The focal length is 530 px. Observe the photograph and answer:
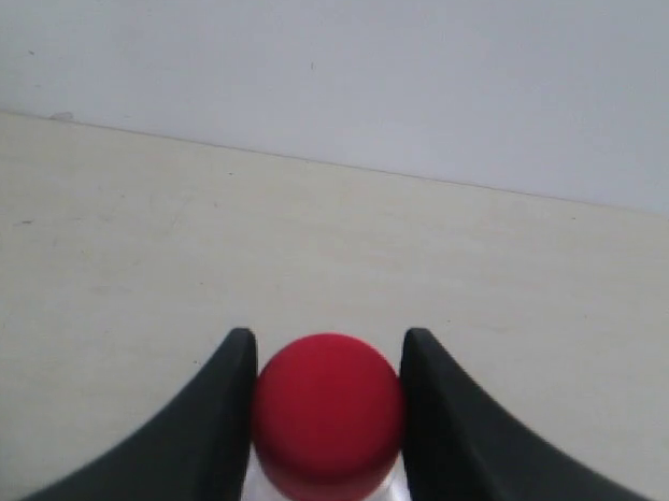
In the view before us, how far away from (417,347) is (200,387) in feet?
0.140

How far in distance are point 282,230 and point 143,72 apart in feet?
0.570

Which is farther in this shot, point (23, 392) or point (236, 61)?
point (236, 61)

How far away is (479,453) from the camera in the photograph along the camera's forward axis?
73mm

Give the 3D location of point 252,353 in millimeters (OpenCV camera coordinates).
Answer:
(-16, 21, 107)

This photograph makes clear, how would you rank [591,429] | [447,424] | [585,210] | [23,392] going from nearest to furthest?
[447,424], [23,392], [591,429], [585,210]

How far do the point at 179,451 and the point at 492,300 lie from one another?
1.308ft

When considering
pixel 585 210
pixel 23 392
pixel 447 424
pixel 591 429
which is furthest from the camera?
pixel 585 210

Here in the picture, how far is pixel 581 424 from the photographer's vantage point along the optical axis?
0.383 m

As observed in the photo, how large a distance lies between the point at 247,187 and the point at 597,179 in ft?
1.092

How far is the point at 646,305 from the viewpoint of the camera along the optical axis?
0.471 meters

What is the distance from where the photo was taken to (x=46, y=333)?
1.155 ft

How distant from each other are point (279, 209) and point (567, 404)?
0.890 feet

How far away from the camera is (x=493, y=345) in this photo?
41.2 centimetres

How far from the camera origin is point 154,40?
1.349ft

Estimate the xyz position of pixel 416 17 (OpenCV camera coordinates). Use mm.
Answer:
(61, -173, 389)

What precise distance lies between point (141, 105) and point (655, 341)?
0.479 meters

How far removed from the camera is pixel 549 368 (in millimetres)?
409

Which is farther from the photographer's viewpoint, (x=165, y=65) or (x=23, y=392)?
(x=165, y=65)

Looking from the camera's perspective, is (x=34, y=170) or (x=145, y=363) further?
(x=34, y=170)

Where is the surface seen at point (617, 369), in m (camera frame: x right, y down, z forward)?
(0.219, 0.092, 0.420)

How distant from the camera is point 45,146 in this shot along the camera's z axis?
0.460 m

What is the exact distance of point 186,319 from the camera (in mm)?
377
